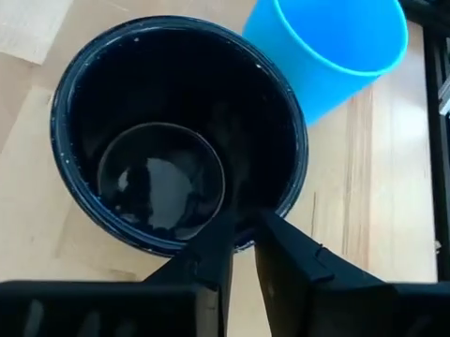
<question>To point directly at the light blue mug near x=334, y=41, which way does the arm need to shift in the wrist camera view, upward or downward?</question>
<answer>up</answer>
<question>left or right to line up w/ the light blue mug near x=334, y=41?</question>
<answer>right</answer>
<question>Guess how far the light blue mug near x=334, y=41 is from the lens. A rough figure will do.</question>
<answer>8in</answer>
